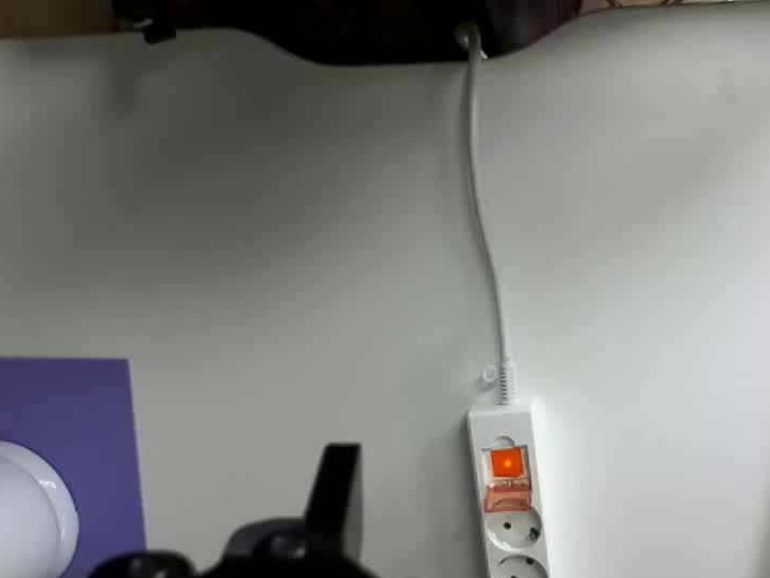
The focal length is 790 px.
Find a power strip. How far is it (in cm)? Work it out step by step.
Pixel: (498, 422)
Endpoints: (482, 532), (543, 526)
Size in pixels = sqrt((543 - 482)**2 + (532 - 526)**2) = 61 px
True size ~ 4.4 cm
Distance = focal length * true size / size in pixels = 790 * 4.4 / 61 = 57.0 cm
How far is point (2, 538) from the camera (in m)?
0.591
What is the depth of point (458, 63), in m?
0.548
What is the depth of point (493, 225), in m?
0.565
